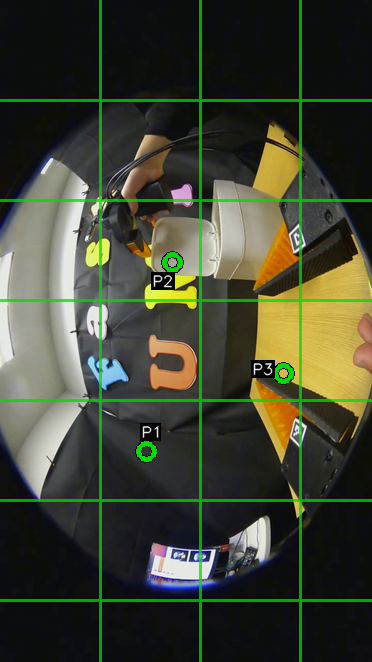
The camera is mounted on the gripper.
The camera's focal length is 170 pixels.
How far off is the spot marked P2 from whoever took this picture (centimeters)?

41.4 centimetres.

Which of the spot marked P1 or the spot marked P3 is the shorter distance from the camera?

The spot marked P3.

